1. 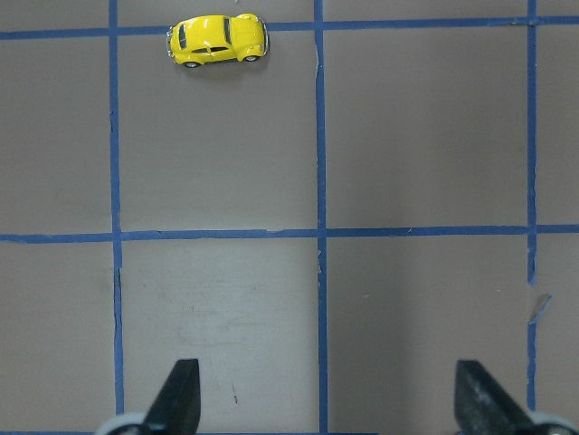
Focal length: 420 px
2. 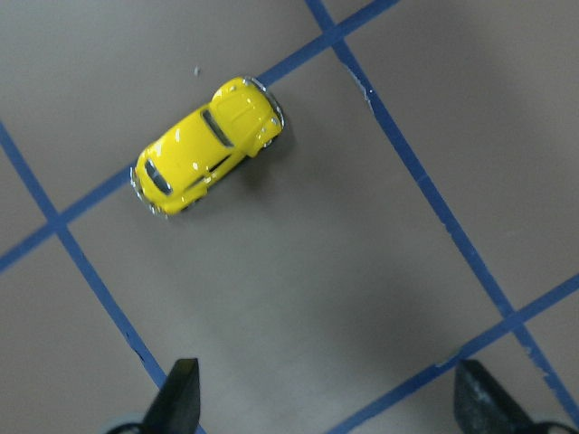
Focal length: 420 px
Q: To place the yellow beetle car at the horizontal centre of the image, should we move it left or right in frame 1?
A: right
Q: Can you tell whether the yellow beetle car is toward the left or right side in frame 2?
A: left
